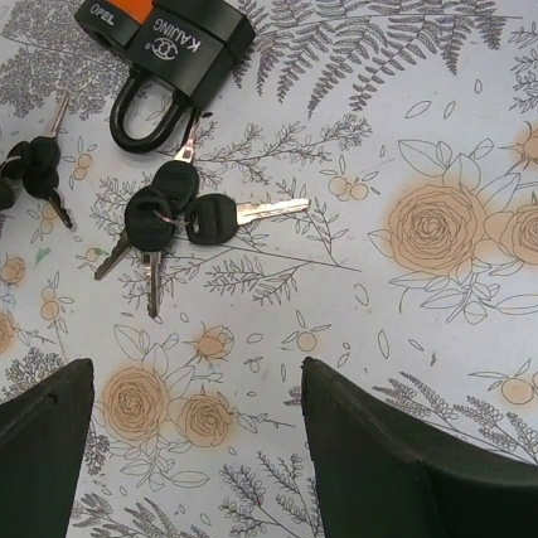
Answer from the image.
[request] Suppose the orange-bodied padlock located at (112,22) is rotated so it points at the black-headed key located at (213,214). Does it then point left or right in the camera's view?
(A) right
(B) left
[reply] (A)
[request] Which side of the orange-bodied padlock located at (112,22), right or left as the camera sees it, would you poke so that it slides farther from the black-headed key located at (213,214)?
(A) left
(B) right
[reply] (B)
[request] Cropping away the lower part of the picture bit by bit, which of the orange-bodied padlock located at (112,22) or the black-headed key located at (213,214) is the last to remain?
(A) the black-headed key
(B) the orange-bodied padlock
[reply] (B)
